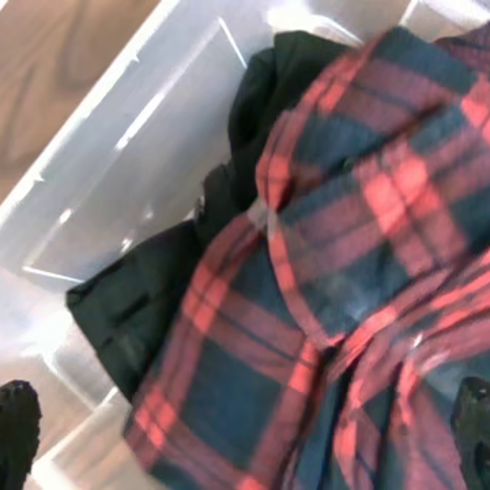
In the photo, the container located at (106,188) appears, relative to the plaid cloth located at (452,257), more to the left.
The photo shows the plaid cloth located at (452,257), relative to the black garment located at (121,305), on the right.
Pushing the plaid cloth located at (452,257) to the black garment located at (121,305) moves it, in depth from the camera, farther
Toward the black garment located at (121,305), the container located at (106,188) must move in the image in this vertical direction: down.
